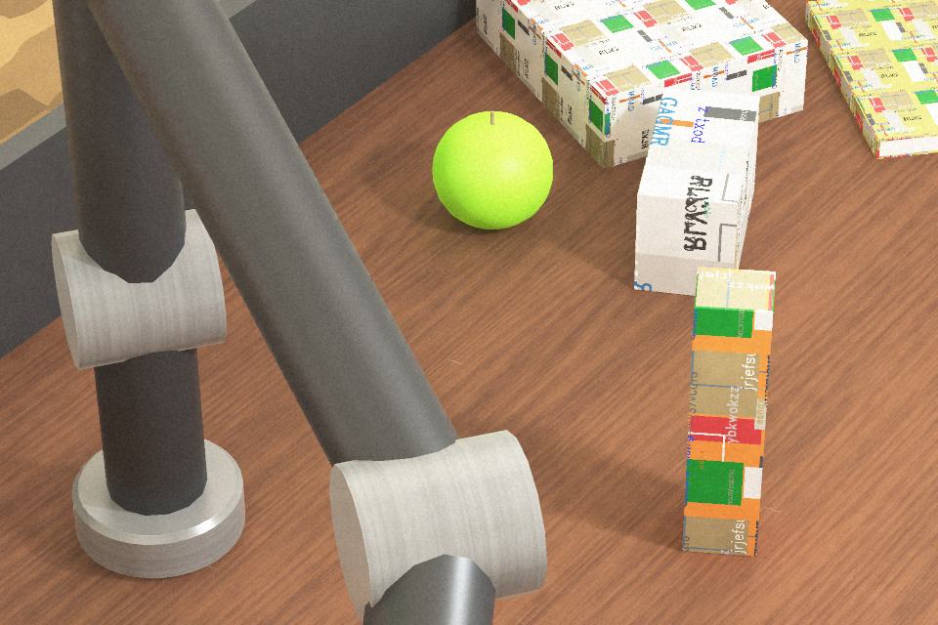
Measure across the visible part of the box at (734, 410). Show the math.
True span ≈ 4.4 cm
Edges: (689, 408), (765, 413)
Span in pixels = √((765 - 689)² + (413 - 408)²) = 76 px
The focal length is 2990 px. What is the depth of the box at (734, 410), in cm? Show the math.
Distance from the camera = focal length · true span / span in pixels = 2990 · 4.4 / 76 = 173.1 cm
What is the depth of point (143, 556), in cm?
178.1
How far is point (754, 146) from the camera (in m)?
2.064
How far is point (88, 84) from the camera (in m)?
1.608
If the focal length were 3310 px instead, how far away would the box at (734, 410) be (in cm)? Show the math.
Distance from the camera = focal length · true span / span in pixels = 3310 · 4.4 / 76 = 191.6 cm
